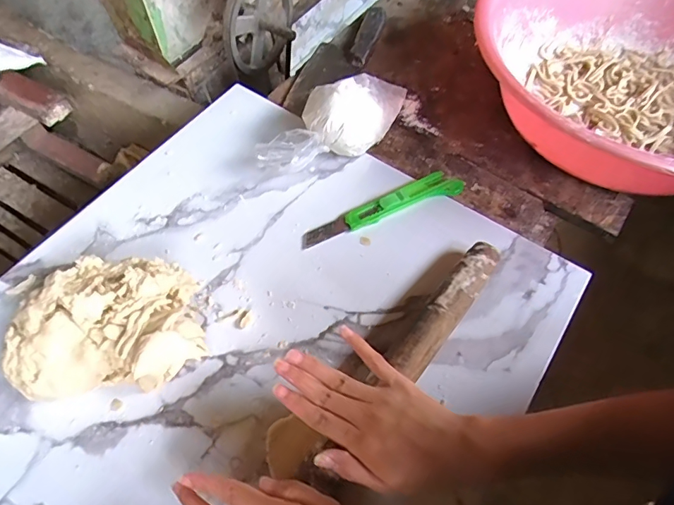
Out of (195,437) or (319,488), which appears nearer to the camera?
(319,488)

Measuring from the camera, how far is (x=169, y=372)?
0.40 m

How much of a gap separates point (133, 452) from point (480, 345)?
1.057 ft

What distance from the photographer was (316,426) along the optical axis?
0.35 m

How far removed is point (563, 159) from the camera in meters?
0.50

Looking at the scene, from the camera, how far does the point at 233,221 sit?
0.51m

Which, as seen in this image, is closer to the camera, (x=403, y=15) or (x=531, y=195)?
(x=531, y=195)

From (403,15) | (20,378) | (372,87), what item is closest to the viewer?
(20,378)

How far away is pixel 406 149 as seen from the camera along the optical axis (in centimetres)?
56.9

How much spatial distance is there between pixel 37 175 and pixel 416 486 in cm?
105.1

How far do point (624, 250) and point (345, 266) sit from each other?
1.33 meters

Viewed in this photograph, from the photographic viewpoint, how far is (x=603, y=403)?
0.35m

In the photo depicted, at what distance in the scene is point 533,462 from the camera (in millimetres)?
333

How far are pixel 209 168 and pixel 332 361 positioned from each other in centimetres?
27.2

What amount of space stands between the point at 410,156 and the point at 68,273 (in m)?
0.39

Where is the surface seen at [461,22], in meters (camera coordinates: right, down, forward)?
(0.197, -0.363, 0.712)

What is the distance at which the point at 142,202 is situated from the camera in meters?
0.52

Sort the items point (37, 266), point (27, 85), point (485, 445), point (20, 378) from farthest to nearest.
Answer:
point (27, 85), point (37, 266), point (20, 378), point (485, 445)

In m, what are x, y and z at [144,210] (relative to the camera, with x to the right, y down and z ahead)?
(-0.213, -0.047, 0.517)

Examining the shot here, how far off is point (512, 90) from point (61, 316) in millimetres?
477

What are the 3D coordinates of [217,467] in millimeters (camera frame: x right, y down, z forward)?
(-100, 180, 387)

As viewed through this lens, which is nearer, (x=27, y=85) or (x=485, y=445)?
(x=485, y=445)

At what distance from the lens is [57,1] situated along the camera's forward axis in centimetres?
135.9
